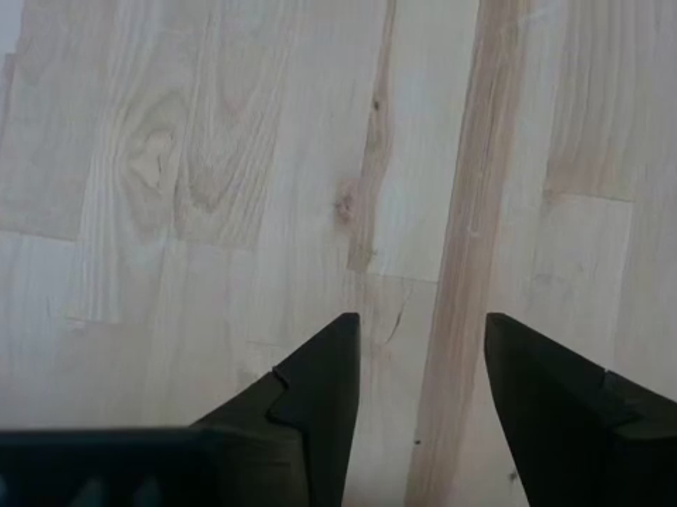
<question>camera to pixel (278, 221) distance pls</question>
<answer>Pixel (278, 221) sits about 23.7 cm away.</answer>
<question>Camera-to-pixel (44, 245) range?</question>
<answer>Estimated at 24.9 cm.</answer>
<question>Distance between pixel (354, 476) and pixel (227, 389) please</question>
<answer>My estimate is 7.8 cm.</answer>
